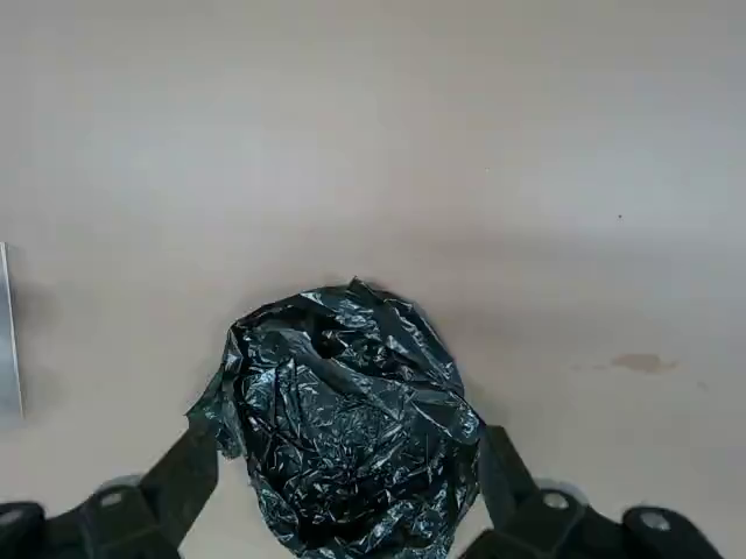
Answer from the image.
How far forward until the jaws are level with the black bag @ (349, 419)? A rough figure will do.
=> Approximately 16 in.
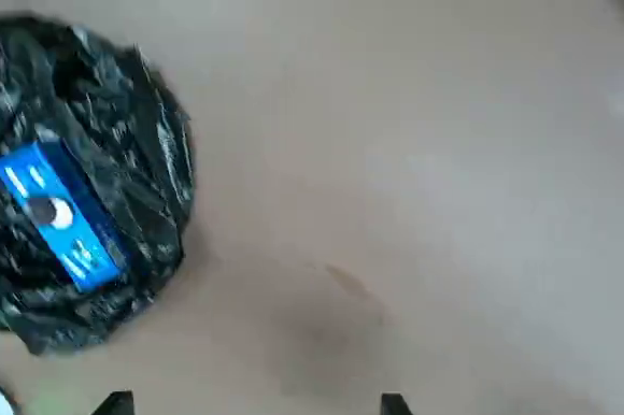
How far forward until the jaws are level with the bag @ (145, 139)? A rough figure will do.
=> Approximately 12 in.
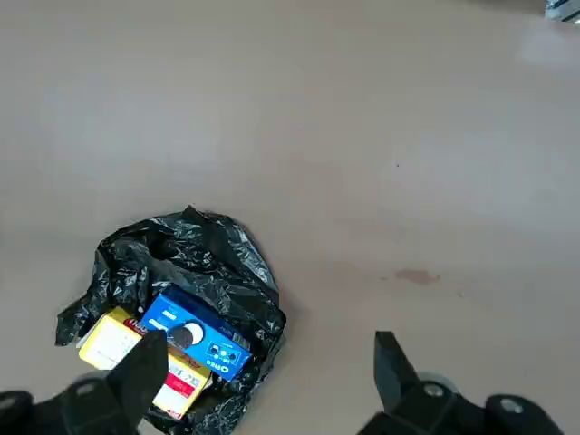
How far forward until the jaws are level with the black bag @ (207, 259)? A rough figure will do.
=> Approximately 14 in.
